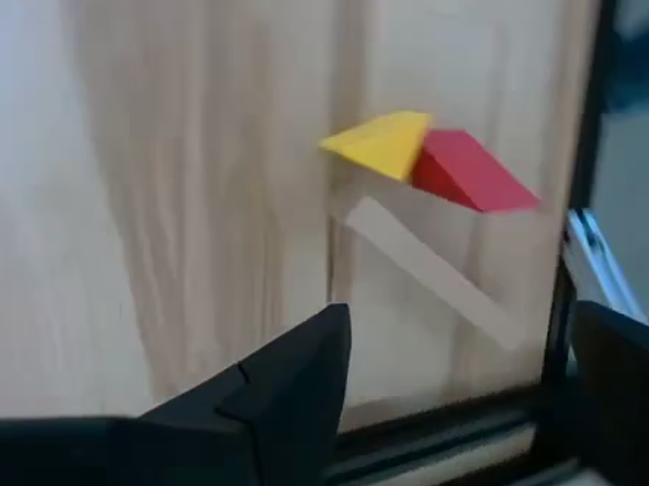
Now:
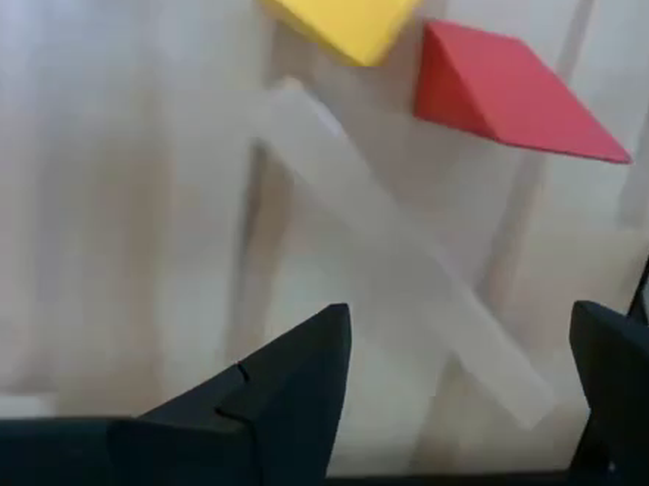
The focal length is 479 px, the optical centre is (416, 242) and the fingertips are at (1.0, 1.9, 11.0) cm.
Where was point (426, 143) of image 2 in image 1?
[420, 198]
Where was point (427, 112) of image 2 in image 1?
[422, 186]
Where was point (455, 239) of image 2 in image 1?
[446, 247]
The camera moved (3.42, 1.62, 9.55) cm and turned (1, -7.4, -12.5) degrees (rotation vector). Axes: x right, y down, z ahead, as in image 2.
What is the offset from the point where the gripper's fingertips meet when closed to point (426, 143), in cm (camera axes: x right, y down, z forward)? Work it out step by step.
Match in image 1: (420, 198)
Lens distortion: small
Corrected for the turn = (420, 198) rotated by (-1, 7.4, 12.5) degrees = (490, 215)
Shift in y = 215 − 143 = 72 px
Pixels from centre = 215 − 242 = -27 px
Depth = (focal length × move down − pixels from centre × move ahead) / shift = (479 × 1.62 − (-27) × 9.55) / 72 = (775.98 − (-257.85)) / 72 = 1033.83 / 72 = 14.4 cm
Right of the camera = (x − centre x) × depth / focal length = (426 − 416) × 14.4 / 479 = 0.3 cm
Down from the camera = (y − centre y) × depth / focal length = (143 − 242) × 14.4 / 479 = -3.0 cm
Offset = (right, down, depth) − fingertips = (0.3, -3.0, 14.4) − (1.0, 1.9, 11.0) = (-0.7, -4.9, 3.4) cm
Would closing now pinch that exact spot? no
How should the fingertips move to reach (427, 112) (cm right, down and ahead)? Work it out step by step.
Match in image 1: (422, 186)
Lens distortion: small
Corrected for the turn = (422, 186) rotated by (-1, 7.4, 12.5) degrees = (495, 203)
Shift in y = 203 − 112 = 91 px
Pixels from centre = 203 − 242 = -39 px
Depth = (focal length × move down − pixels from centre × move ahead) / shift = (479 × 1.62 − (-39) × 9.55) / 91 = (775.98 − (-372.45)) / 91 = 1148.43 / 91 = 12.6 cm
Right of the camera = (x − centre x) × depth / focal length = (427 − 416) × 12.6 / 479 = 0.3 cm
Down from the camera = (y − centre y) × depth / focal length = (112 − 242) × 12.6 / 479 = -3.4 cm
Offset = (right, down, depth) − fingertips = (0.3, -3.4, 12.6) − (1.0, 1.9, 11.0) = (-0.7, -5.3, 1.6) cm
Would closing now pinch that exact spot? no
